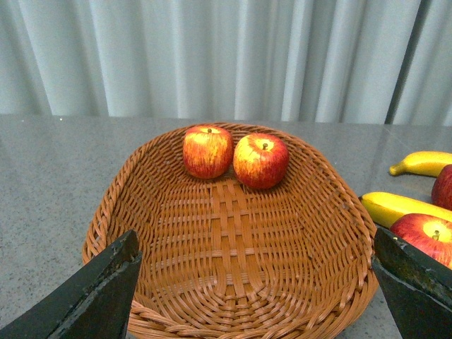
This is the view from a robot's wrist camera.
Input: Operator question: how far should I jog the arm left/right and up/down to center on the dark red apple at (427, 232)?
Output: 16.5 cm right, 9.5 cm down
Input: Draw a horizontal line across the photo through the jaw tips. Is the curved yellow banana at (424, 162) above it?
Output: yes
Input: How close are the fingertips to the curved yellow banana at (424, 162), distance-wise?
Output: ~44.6 cm
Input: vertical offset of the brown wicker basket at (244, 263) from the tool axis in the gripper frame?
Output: 13.9 cm down
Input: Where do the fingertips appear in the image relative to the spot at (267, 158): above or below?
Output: below
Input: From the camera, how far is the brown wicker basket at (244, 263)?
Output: ~26.9 cm
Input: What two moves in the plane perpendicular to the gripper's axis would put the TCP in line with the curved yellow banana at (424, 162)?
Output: 29.9 cm right, 13.1 cm down
